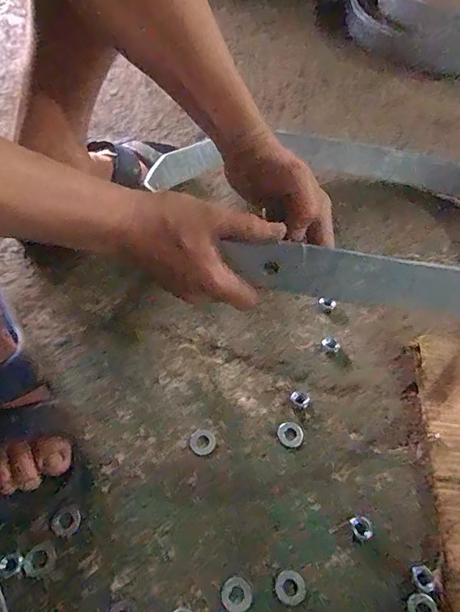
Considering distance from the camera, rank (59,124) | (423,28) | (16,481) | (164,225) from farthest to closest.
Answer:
(423,28)
(59,124)
(16,481)
(164,225)

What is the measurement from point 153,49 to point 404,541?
0.473 meters

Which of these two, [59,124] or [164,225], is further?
[59,124]

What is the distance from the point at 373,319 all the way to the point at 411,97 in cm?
53.8

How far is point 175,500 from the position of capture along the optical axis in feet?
1.333

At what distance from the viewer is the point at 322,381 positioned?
0.483m

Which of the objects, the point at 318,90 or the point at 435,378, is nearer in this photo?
the point at 435,378

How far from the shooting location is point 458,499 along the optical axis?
40.7 centimetres

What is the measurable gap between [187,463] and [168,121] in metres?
0.578

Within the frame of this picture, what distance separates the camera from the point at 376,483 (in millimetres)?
423

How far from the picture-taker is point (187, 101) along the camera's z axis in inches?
14.66

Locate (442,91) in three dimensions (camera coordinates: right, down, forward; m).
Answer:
(0.417, -0.422, 0.852)

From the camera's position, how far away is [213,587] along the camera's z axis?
367 millimetres

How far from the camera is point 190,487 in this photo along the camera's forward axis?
1.357 ft

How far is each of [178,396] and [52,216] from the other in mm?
249

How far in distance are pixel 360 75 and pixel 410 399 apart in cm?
69.8

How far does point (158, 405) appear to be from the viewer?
0.460 meters

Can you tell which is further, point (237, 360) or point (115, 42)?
point (237, 360)

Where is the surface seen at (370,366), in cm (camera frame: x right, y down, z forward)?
(16.0, 6.9, 49.4)

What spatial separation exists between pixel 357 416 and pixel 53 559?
0.318 metres

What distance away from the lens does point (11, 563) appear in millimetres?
368

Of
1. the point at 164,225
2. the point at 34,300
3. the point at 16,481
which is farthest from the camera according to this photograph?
the point at 34,300

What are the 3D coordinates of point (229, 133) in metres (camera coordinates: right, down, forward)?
(0.000, -0.151, 0.378)
